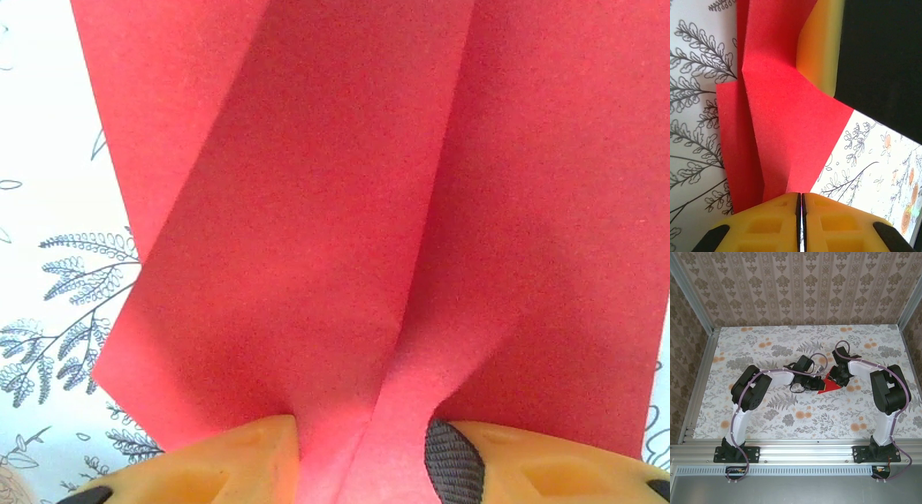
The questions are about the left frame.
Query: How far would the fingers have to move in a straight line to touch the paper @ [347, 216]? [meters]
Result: 0.047
